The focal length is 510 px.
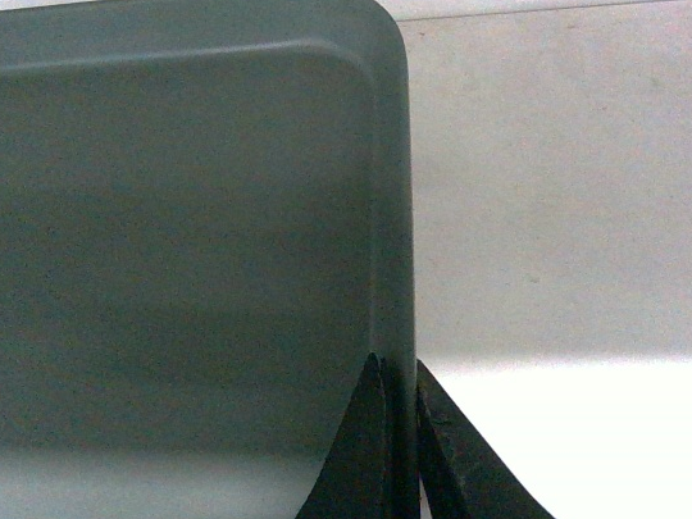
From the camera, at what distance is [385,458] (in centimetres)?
7.4

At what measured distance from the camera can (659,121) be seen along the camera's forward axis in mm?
251

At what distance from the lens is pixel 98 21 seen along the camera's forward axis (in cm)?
15.2

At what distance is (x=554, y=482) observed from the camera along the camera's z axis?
0.17 metres

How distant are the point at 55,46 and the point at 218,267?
0.327ft

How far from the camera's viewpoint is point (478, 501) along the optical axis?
0.219 feet

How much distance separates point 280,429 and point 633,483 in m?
0.14

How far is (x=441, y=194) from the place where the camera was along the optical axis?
0.795 ft

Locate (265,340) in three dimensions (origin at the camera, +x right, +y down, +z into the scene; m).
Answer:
(-0.018, 0.018, 0.112)

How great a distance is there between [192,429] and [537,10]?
0.30 metres

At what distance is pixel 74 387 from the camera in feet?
0.37

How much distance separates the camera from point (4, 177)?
14.6 cm

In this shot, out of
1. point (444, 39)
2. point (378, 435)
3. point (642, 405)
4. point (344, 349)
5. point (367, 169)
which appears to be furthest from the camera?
point (444, 39)

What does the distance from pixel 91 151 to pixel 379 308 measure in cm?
9.7

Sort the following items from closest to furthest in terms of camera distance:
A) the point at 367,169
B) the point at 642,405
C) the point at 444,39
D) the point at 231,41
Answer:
1. the point at 367,169
2. the point at 231,41
3. the point at 642,405
4. the point at 444,39

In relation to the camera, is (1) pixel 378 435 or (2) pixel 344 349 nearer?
(1) pixel 378 435

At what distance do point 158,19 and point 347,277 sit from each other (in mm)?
100

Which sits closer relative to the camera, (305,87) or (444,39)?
(305,87)

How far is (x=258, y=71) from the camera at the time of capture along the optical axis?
0.499ft

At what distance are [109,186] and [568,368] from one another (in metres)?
0.17

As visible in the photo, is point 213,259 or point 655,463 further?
point 655,463

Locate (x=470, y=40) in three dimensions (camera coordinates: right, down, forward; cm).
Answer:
(7.1, -12.6, 29.3)

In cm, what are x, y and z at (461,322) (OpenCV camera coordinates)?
(4.7, 2.5, 20.9)
